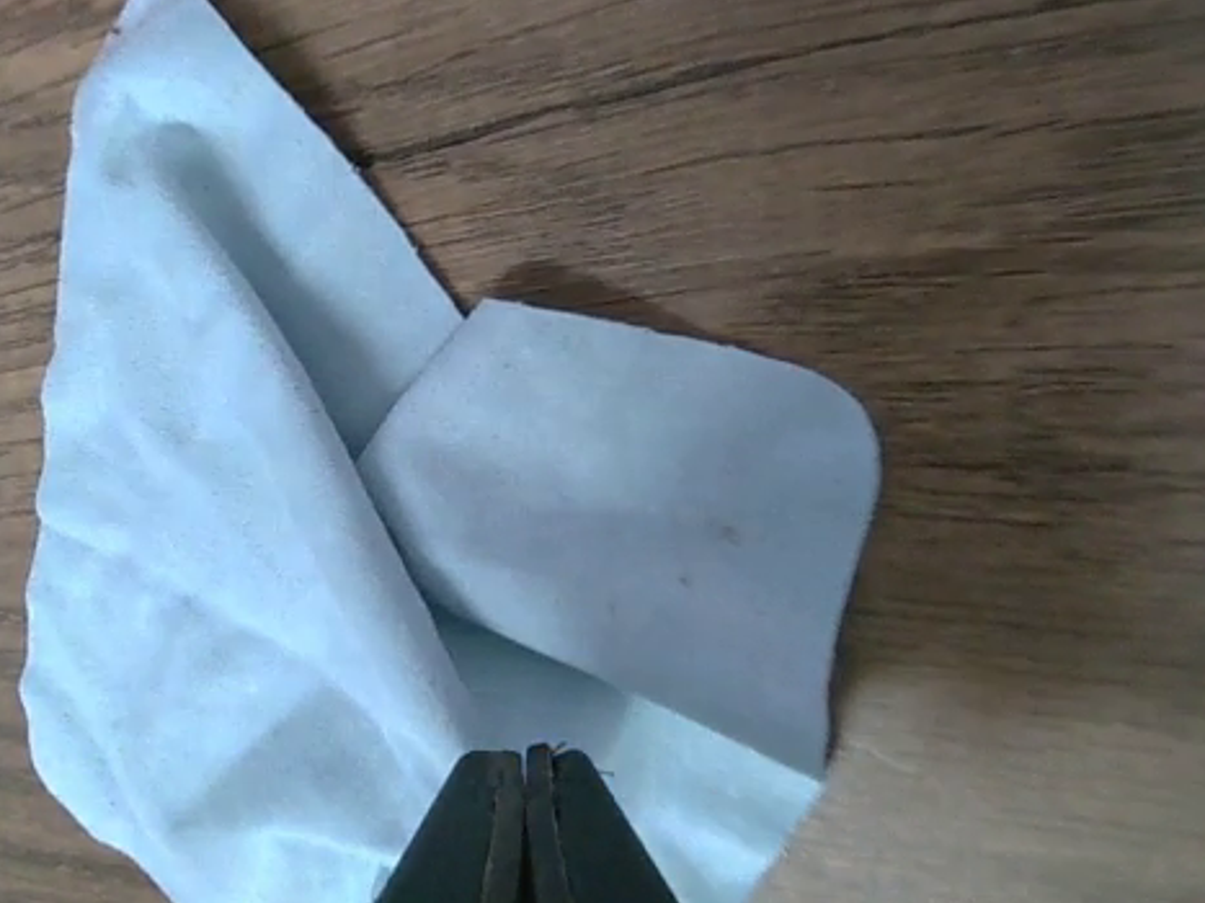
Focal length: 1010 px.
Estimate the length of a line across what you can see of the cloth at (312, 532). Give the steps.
Actual size ≈ 11.4 cm
Endpoints: (50, 369), (787, 830)
Size in the image = √((787 - 50)² + (830 - 369)²) = 869 px
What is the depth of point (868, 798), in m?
0.110
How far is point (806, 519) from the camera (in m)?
0.102
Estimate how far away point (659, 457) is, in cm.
10.6
